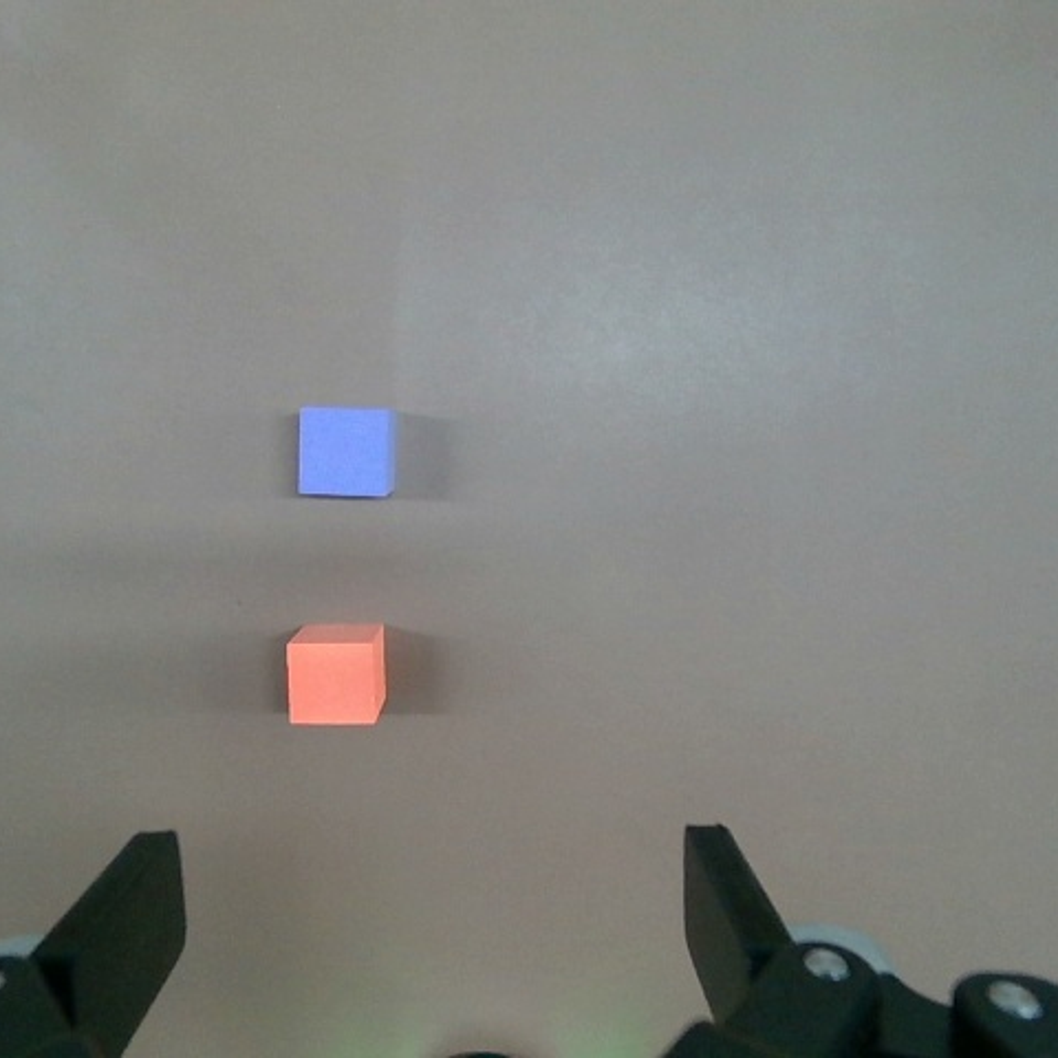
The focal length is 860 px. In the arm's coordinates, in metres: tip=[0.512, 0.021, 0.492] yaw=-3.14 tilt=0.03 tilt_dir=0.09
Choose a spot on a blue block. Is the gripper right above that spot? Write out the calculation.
Blue block: pixel (344, 441)
Spot straight below the gripper: (490, 533)
Gap right in the image ~ -0.099 m
Gap up in the image ~ 0.071 m
Image right, in the arm's axes = (cos(yaw), sin(yaw)) = (cos(-3.14), sin(-3.14)) = (-1.000, -0.002)
Image up, in the arm's axes = (-sin(yaw), cos(yaw)) = (0.002, -1.000)
Move = gap right * image right + gap up * image up = -0.099 * (-1.000, -0.002) + 0.071 * (0.002, -1.000) = (0.099, -0.071) m
New position = tip + move = (0.512, 0.021) + (0.099, -0.071) = (0.611, -0.050) m
Length of the move = sqrt(0.099**2 + (-0.071)**2) = 0.122 m
Lined up (within 0.02 m)? 0.122 >= 0.02, so no
